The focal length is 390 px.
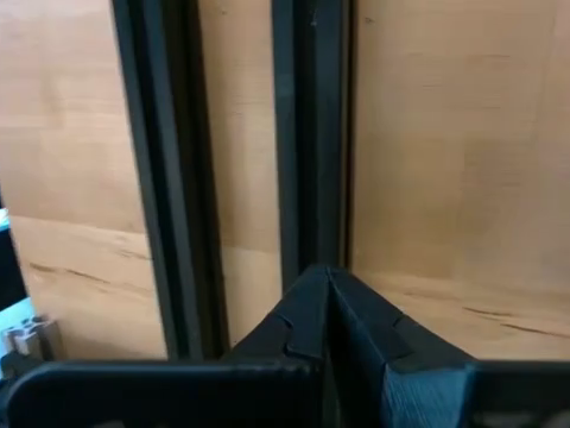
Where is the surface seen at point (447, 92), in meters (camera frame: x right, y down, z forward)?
(0.048, -0.036, 0.113)

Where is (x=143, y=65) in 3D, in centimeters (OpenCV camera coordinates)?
(-4.9, -5.1, 13.3)

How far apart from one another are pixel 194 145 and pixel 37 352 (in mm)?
170

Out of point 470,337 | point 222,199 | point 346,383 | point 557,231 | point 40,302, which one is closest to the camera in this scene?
point 346,383

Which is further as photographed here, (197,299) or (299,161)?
(197,299)

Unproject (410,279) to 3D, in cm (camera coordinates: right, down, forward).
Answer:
(4.5, 2.4, 13.6)

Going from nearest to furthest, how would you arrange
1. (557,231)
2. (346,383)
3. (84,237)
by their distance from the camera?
(346,383) → (557,231) → (84,237)

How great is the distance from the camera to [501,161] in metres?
0.113

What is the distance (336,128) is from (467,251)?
0.195ft

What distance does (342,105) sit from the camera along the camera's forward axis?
0.115m

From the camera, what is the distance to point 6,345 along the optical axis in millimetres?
223

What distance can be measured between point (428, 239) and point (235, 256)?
0.255 feet

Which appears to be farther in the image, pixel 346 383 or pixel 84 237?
pixel 84 237

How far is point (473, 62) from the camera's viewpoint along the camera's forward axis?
0.354ft

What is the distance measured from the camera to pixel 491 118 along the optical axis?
11.1 centimetres

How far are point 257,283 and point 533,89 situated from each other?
119 millimetres

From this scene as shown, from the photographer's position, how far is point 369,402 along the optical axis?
0.065 meters

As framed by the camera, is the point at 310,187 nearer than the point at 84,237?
Yes

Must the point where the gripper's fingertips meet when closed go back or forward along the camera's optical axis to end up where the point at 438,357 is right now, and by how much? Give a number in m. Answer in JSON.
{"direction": "back", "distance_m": 0.051}

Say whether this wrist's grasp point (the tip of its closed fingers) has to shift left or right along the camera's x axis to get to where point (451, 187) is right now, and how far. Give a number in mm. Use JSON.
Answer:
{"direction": "right", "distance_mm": 40}

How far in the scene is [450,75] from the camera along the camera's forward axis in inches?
4.38

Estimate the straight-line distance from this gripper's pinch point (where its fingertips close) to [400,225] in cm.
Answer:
3.8

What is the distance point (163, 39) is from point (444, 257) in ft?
0.388

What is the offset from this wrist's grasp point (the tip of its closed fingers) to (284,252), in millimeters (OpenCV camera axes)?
(-13, -7, 28)

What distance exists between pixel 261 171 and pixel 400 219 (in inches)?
2.11

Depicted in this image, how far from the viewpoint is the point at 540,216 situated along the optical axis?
11.3 centimetres

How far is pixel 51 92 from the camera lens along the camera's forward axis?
17.4 cm
